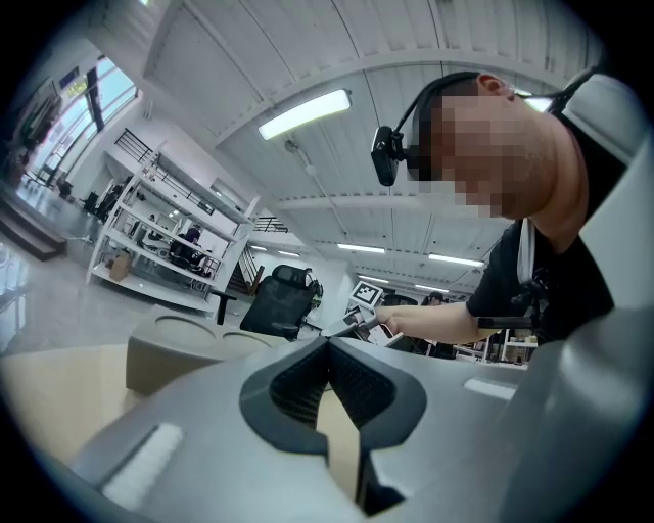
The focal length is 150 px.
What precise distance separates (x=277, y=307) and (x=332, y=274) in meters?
4.56

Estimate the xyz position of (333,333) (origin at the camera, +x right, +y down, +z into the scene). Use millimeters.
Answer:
(15, 173, 346)

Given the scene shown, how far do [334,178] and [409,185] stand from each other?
4.033 feet

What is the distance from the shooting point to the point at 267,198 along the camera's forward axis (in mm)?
3383

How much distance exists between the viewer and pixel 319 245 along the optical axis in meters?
5.29

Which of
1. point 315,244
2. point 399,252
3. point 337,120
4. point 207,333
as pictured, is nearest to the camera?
point 207,333

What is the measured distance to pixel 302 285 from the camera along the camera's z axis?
4.172 ft

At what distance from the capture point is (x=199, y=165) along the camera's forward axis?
5547 millimetres

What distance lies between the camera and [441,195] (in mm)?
1976

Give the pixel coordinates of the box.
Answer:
[173, 351]

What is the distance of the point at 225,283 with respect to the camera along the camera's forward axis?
2.68 m

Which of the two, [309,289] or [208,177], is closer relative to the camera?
[309,289]

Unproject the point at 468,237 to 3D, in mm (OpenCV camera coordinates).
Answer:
(2860, -472, 2473)

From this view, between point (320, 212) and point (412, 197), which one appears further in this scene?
point (320, 212)

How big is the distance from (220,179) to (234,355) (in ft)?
32.59

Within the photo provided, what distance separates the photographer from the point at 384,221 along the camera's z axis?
10.283 ft

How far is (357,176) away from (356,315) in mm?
2476

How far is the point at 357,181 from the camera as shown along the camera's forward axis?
7.841 feet
